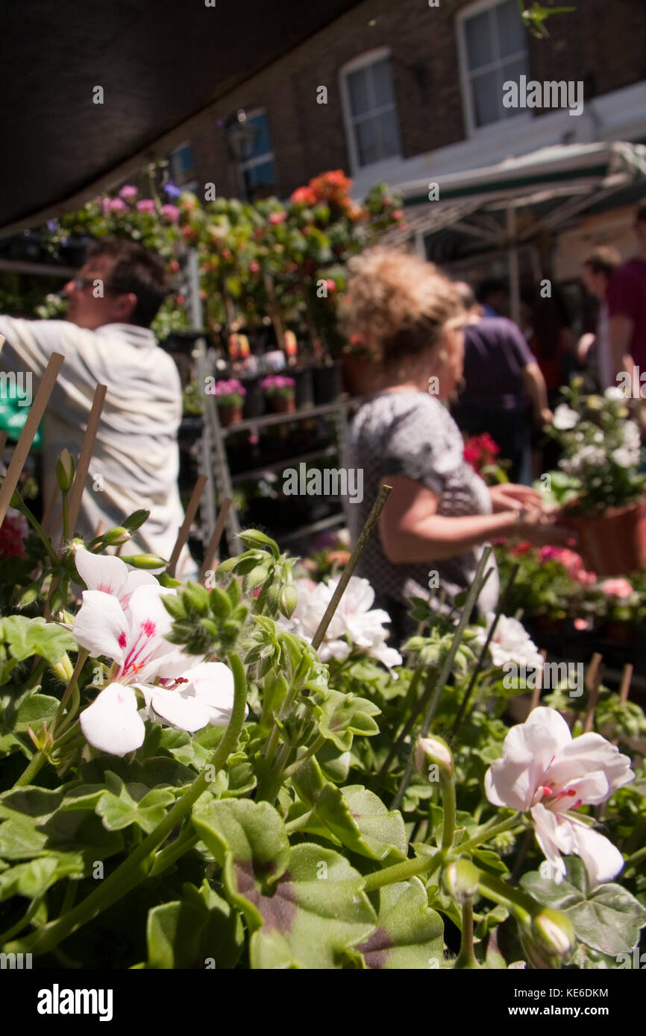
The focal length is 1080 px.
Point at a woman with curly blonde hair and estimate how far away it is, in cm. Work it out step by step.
Location: (419, 440)
Opposite edges: (385, 247), (450, 602)
Size in pixels = √((450 − 385)² + (602 − 247)²) = 361 px
Physical size ≈ 75.1 cm
Depth = focal length × physical size / size in pixels = 1080 × 75.1 / 361 = 224.7 cm
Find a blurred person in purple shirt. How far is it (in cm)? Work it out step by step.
Location: (501, 387)
Opposite edges: (468, 285), (526, 484)
Size in pixels = √((526 − 468)² + (484 − 285)²) = 207 px
Physical size ≈ 88.2 cm
Depth = focal length × physical size / size in pixels = 1080 × 88.2 / 207 = 460.2 cm
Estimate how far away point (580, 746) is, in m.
0.99
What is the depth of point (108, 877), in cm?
94.4
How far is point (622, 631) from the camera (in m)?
3.09
